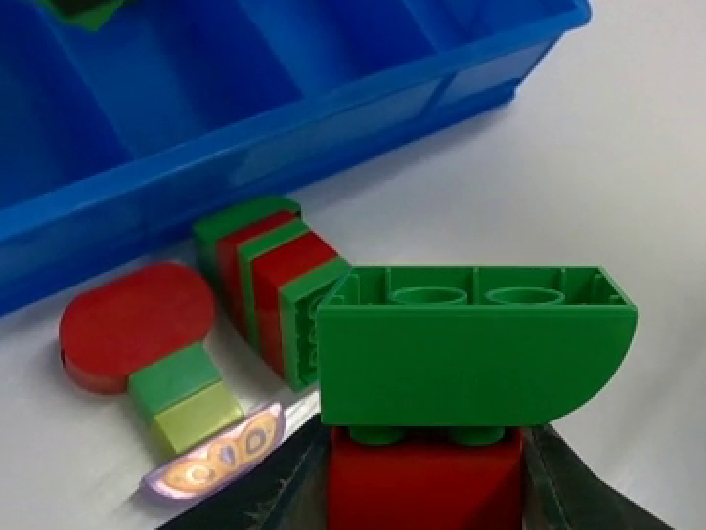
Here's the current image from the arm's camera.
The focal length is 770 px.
Question: Judging from the image, how far is the red brick at (423,484) from the tray at (223,190)?
Answer: 25.5 cm or so.

Question: Which of the yellow-green brick at (194,405) or the red brick at (423,484) is the shorter distance from the camera?
Answer: The red brick.

Question: Given 15 cm, is the tray at (223,190) nearer the camera than that? (yes/no)
Answer: No

Question: Which of point (147,509) and the green curved brick at (474,343) is at the greater distance from the camera?
Answer: Looks like point (147,509).

Question: What's the z-distance of point (200,161) from the camera?
Answer: Roughly 30.7 cm from the viewpoint.

Question: Along the viewing direction, how far away is point (243,353)?
Answer: Close to 36.9 cm.

Question: Measure how much further back point (554,155) is relative to point (270,403).
Answer: It's 14.8 cm deeper.

